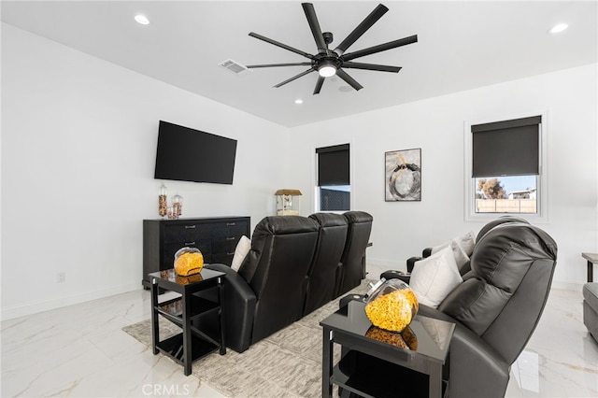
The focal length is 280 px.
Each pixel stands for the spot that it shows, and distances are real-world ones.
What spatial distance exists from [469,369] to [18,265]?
13.2 feet

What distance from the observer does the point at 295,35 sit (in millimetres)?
2979

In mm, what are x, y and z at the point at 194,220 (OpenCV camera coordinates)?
(-1469, 310, 3945)

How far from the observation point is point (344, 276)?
133 inches

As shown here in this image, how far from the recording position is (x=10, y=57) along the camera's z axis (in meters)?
2.88

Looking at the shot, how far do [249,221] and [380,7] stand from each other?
369 cm

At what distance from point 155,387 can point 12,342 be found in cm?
160

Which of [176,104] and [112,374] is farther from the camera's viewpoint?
[176,104]

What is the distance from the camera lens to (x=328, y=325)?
1241 mm

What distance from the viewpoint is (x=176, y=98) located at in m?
4.34

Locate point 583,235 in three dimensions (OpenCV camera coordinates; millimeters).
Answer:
(3690, 479, 3629)

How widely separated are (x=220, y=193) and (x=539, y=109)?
503cm

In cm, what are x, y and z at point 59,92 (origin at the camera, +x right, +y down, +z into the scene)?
(-273, -122, 319)

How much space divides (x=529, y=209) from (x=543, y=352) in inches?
101

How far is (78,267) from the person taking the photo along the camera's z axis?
130 inches

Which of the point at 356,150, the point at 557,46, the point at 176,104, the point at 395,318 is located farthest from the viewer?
the point at 356,150

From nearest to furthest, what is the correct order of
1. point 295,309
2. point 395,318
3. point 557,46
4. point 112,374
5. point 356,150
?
point 395,318 < point 112,374 < point 295,309 < point 557,46 < point 356,150

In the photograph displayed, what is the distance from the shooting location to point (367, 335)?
1126mm

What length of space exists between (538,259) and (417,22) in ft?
8.34

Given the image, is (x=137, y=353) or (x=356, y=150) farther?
(x=356, y=150)

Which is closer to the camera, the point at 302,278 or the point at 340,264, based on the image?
the point at 302,278

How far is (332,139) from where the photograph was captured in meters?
5.95

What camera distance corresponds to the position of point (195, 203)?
4641 millimetres
